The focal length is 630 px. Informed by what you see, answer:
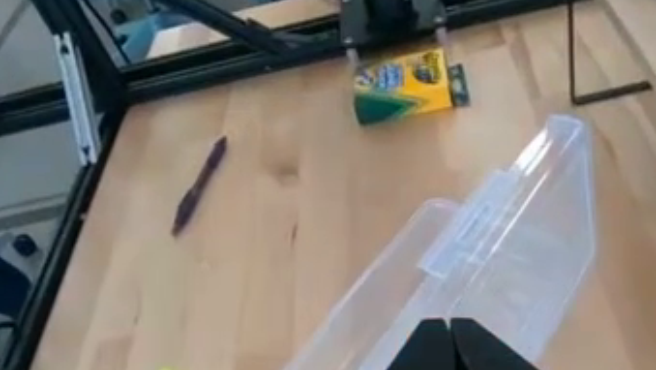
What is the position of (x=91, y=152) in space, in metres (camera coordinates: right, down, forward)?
(-0.272, -0.036, 0.761)

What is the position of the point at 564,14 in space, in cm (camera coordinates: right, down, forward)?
(27.5, -19.7, 72.3)

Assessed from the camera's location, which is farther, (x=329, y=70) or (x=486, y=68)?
(x=329, y=70)

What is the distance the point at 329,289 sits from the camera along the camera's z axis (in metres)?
0.52

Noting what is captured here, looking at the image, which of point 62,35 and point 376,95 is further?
point 62,35

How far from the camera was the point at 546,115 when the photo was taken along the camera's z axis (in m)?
0.60

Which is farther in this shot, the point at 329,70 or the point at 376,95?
the point at 329,70

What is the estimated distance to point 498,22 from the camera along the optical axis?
29.46 inches

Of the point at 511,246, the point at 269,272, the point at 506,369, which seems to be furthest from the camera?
the point at 269,272

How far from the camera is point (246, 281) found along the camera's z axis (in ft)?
1.80

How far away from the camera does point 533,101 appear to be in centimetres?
62.2

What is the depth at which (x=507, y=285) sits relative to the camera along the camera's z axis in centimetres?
31.3

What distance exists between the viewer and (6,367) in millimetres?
545

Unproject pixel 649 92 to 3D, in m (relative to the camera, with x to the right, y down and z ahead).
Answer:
(0.309, -0.090, 0.585)

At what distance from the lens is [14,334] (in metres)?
0.57

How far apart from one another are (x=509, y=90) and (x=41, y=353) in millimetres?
511

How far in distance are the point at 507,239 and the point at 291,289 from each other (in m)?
0.26

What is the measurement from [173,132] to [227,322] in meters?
0.32

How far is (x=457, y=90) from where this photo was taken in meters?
0.66

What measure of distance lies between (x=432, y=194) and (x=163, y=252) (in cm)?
26.1

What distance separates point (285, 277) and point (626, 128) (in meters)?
0.34

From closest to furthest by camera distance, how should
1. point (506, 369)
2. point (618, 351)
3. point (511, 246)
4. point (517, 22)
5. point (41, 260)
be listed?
1. point (506, 369)
2. point (511, 246)
3. point (618, 351)
4. point (41, 260)
5. point (517, 22)
